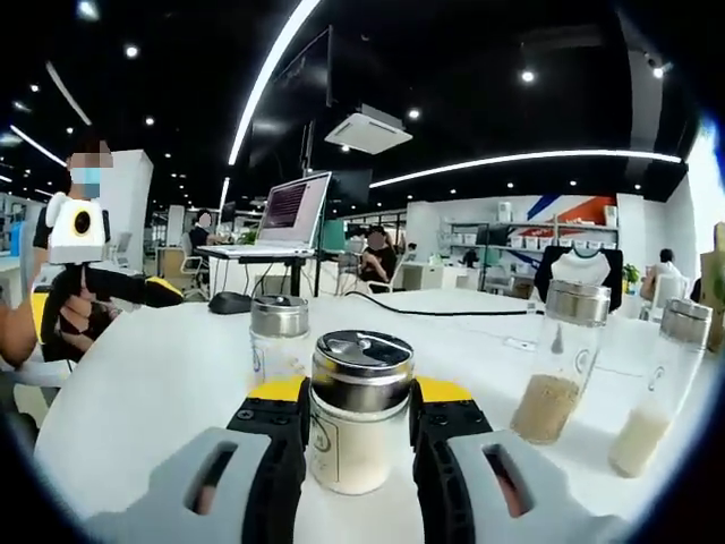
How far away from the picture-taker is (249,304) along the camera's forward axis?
16.70 inches

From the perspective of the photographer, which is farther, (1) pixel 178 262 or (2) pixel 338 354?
(1) pixel 178 262

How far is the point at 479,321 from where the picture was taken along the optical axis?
18.91 inches

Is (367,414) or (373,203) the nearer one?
(367,414)

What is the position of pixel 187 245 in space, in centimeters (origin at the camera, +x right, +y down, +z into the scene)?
(-257.2, -39.9, 287.6)

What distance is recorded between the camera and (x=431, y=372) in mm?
247

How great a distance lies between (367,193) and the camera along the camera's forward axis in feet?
6.080

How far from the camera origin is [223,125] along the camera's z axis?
2976 millimetres

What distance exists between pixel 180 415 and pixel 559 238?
202.55 inches

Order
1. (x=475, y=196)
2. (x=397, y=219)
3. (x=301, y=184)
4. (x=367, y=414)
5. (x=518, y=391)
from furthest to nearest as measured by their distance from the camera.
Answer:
(x=397, y=219) → (x=475, y=196) → (x=301, y=184) → (x=518, y=391) → (x=367, y=414)

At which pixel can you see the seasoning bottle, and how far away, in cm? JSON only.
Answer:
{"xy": [360, 421], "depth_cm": 8.1}

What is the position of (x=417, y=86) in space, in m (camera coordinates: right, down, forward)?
(0.698, -2.269, 2.220)

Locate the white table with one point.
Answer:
[160, 375]

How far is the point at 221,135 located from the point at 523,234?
6.158 meters

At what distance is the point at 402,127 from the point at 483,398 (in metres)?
3.299

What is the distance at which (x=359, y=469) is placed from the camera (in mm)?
84

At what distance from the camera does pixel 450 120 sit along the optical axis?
2832mm

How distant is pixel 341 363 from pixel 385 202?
595.6 cm

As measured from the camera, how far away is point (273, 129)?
27.88 inches
